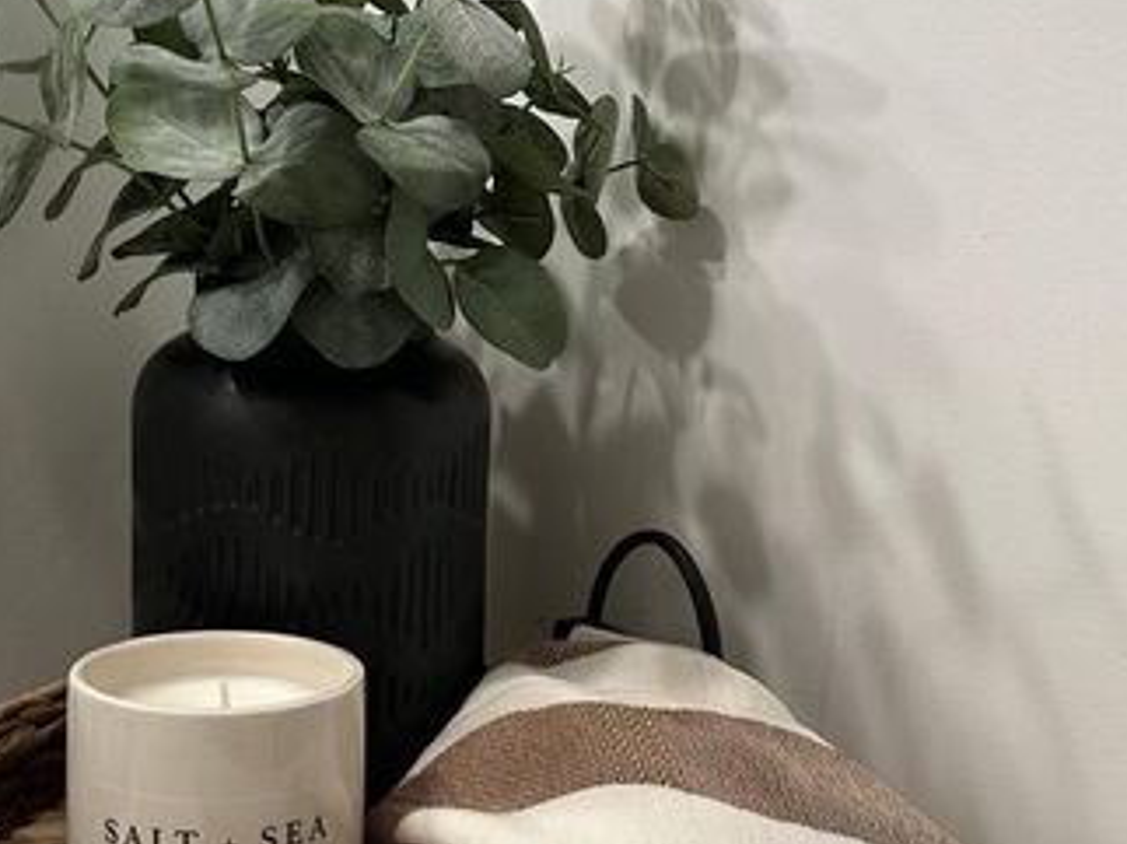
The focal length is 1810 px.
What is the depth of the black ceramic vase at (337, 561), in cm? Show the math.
Endpoints: (375, 367), (375, 801)
Physical span ≈ 15.1 cm
Span in pixels = 801 - 367 = 434 px
Distance = focal length × physical span / span in pixels = 1810 × 15.1 / 434 = 63.0 cm
